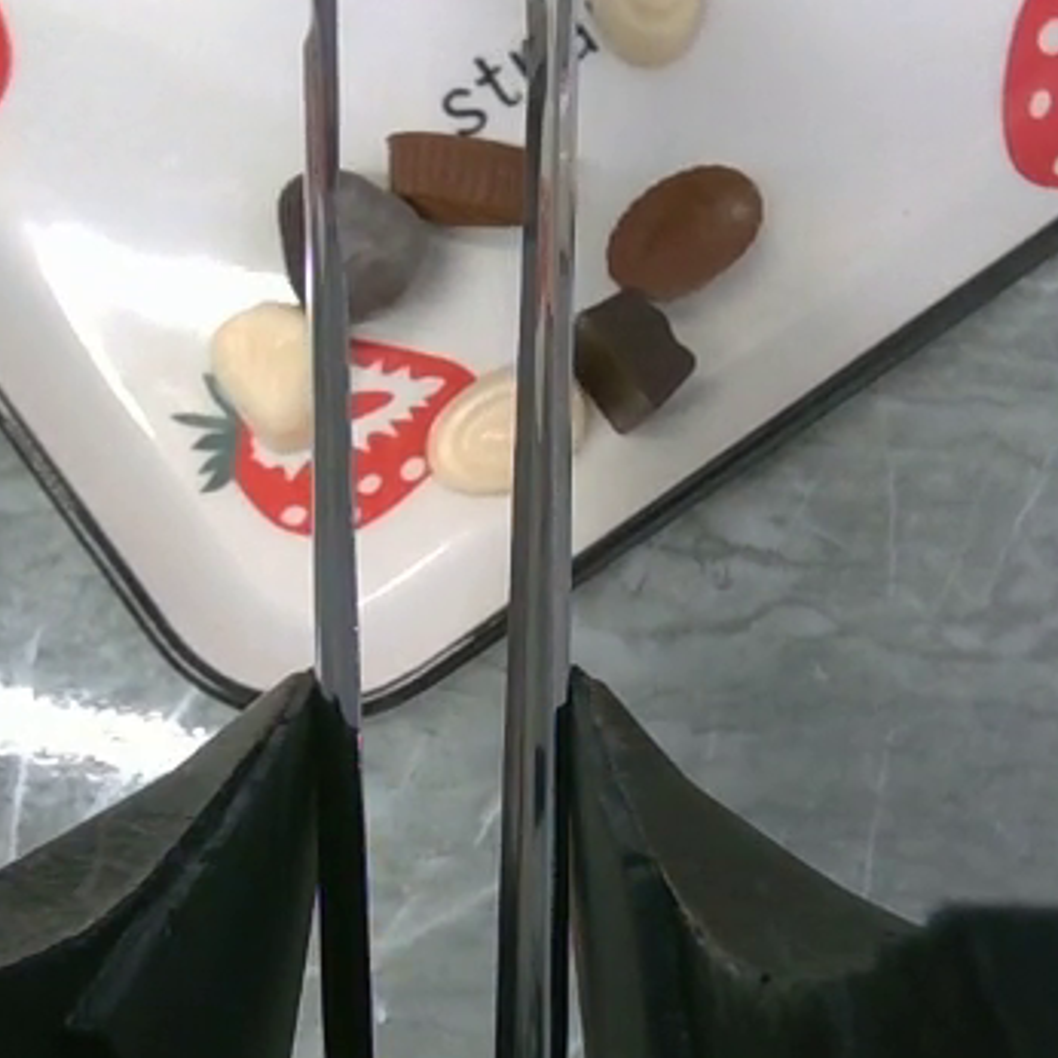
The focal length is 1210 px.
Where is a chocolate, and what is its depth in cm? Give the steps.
Location: (689, 227)
Edges: (627, 289), (742, 175)
Size in pixels = √((742 - 627)² + (289 - 175)²) = 162 px
Physical size ≈ 3.5 cm
Depth = focal length · physical size / size in pixels = 1210 · 3.5 / 162 = 26.1 cm
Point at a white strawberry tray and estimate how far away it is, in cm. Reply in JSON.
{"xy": [22, 44], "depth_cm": 27.5}
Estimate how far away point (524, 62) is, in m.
0.278
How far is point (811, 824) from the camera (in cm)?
29.4
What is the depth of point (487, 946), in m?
0.293
